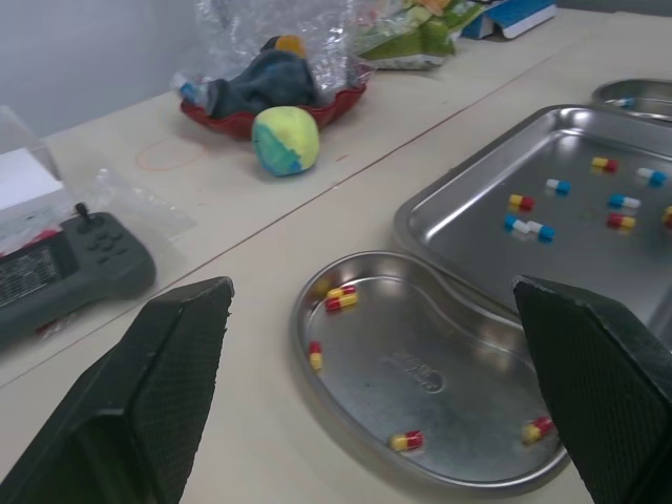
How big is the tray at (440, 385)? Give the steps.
True size ≈ 17.2 cm
Edge pixels: (300, 295), (563, 465)
Size in the image = √((563 − 300)² + (465 − 295)²) = 313 px
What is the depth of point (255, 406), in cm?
23.5
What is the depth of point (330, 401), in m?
0.219
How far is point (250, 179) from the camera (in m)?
0.431
